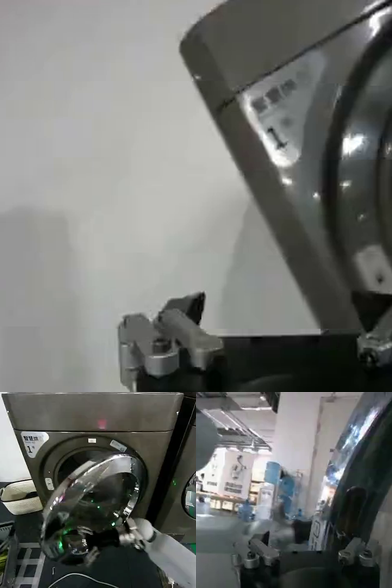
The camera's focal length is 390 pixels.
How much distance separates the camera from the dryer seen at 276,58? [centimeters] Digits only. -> 50.2
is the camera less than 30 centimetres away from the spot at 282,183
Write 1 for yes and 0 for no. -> 0
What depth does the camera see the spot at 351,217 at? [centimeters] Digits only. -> 43.6
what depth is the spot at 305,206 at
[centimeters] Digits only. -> 45.3
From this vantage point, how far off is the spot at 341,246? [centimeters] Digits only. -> 43.3
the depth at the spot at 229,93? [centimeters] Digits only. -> 51.2
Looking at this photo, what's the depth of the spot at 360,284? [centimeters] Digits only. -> 41.8
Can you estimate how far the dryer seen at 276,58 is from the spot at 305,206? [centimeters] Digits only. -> 19.7
